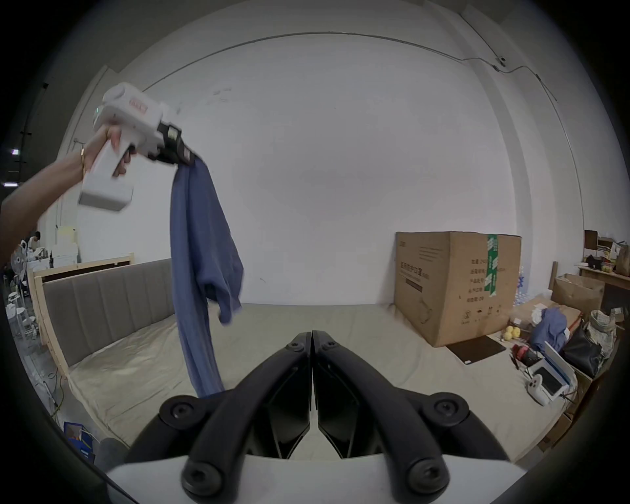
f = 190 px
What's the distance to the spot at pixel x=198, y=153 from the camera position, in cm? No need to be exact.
122
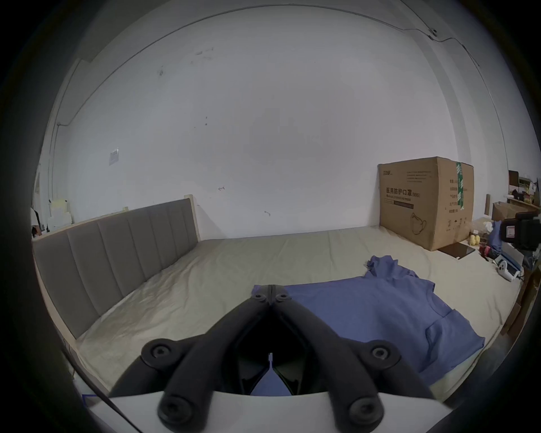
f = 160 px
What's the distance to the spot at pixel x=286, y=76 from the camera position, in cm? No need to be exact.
94
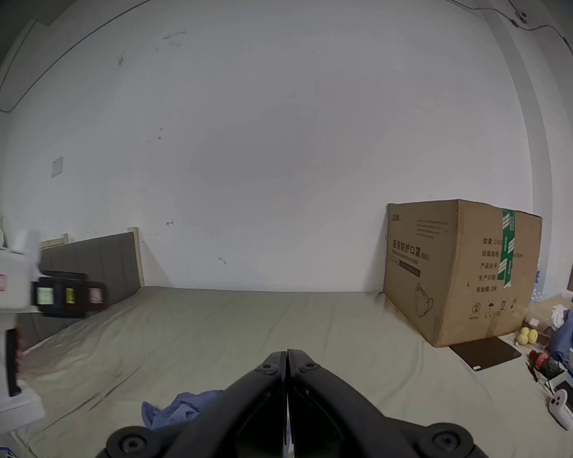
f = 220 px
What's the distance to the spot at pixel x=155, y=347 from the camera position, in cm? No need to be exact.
58
